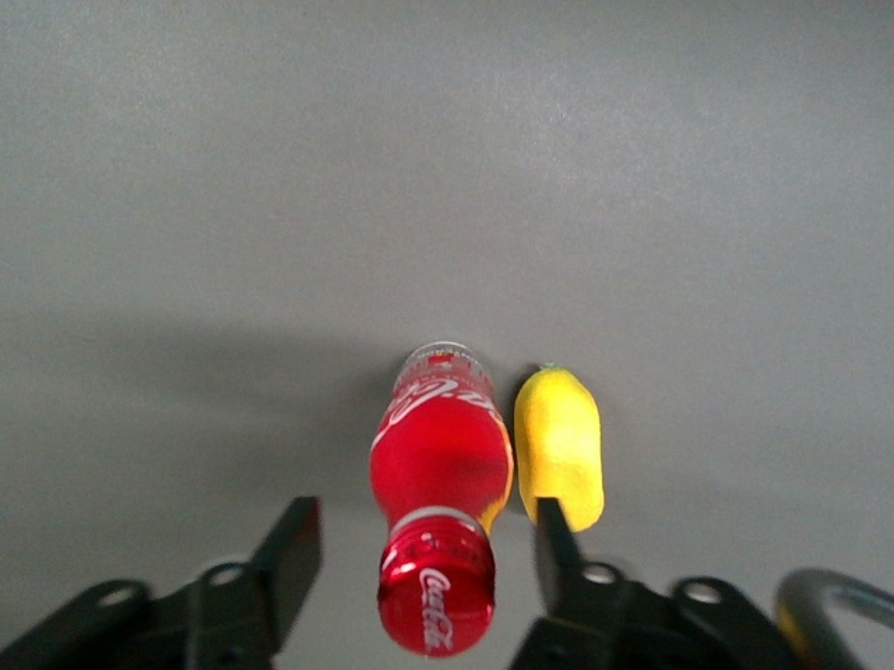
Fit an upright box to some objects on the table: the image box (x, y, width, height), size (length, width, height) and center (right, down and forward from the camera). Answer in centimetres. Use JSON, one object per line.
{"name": "red coca-cola bottle", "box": [370, 342, 143, 314], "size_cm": [4.4, 3.6, 17.9], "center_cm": [-0.2, 3.5, 20.2]}

